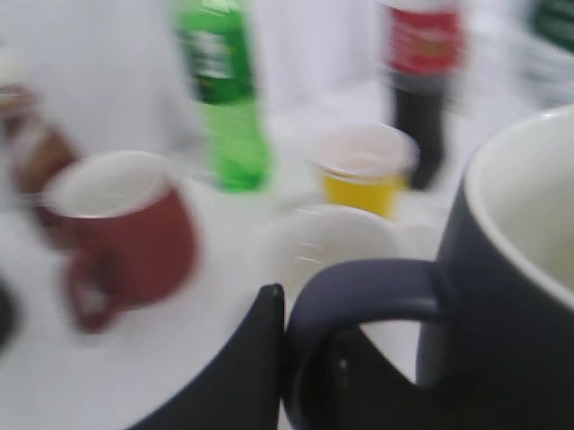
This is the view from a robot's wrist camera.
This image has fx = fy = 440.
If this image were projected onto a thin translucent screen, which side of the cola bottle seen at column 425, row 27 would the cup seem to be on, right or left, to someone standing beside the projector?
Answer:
Left
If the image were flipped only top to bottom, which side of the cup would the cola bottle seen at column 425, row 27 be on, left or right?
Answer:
Right
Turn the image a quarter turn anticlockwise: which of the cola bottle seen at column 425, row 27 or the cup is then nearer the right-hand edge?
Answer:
The cup
